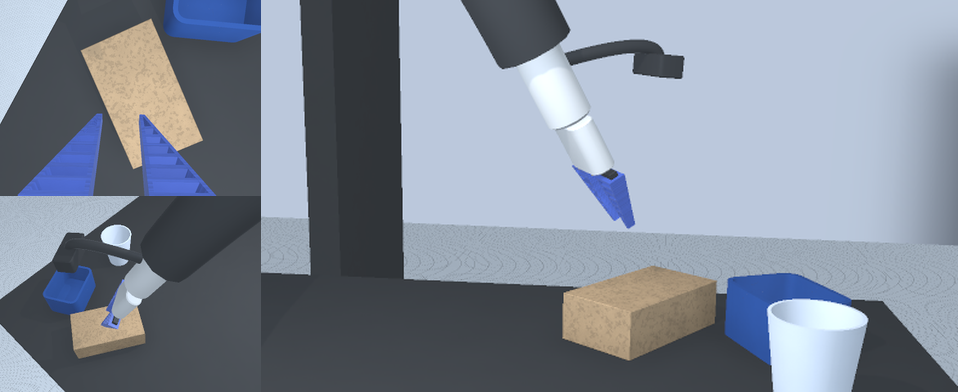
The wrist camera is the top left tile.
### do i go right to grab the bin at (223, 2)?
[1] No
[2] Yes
[2] Yes

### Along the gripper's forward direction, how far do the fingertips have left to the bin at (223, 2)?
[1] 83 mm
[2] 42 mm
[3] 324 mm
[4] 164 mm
[4] 164 mm

